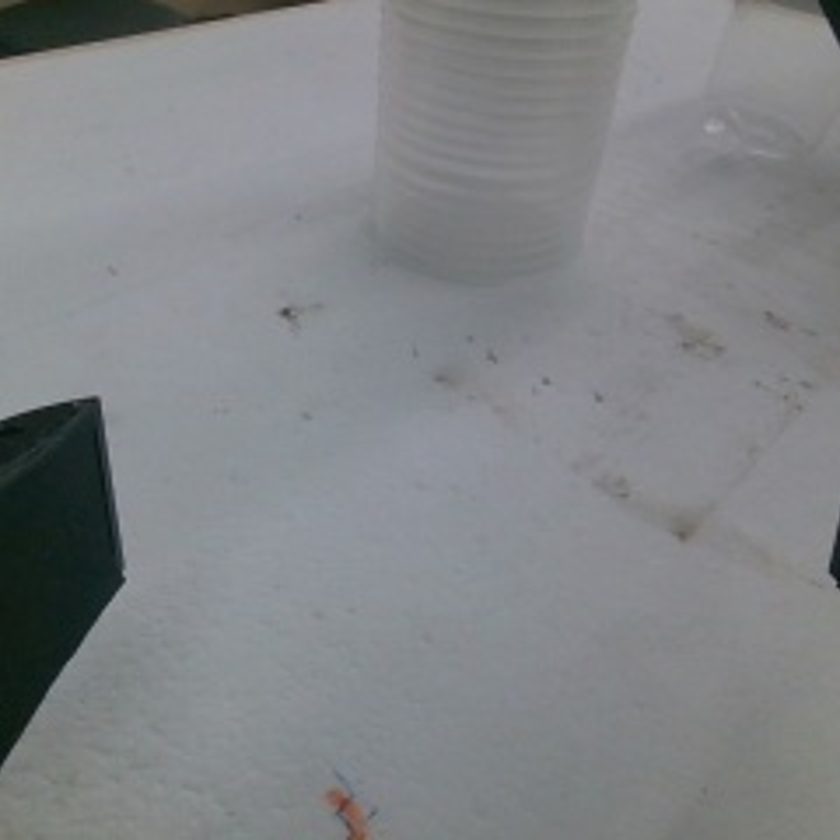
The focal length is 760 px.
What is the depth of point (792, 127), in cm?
31.1
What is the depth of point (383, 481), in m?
0.169
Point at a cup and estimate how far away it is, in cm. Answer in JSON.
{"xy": [502, 68], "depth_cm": 19.2}
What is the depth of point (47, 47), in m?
0.987
